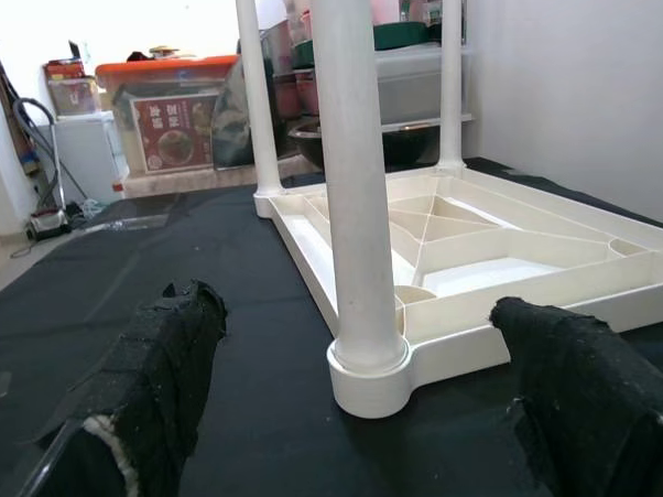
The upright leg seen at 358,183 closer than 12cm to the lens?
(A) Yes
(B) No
B
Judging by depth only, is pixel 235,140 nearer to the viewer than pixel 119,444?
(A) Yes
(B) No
B
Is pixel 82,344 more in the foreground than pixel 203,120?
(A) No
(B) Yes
B
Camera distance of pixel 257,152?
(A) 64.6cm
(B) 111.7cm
A
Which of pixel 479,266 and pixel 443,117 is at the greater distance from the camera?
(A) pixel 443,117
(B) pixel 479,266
A
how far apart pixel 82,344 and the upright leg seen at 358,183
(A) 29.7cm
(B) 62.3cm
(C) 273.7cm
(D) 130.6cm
A
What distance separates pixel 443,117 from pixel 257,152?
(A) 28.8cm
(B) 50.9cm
A
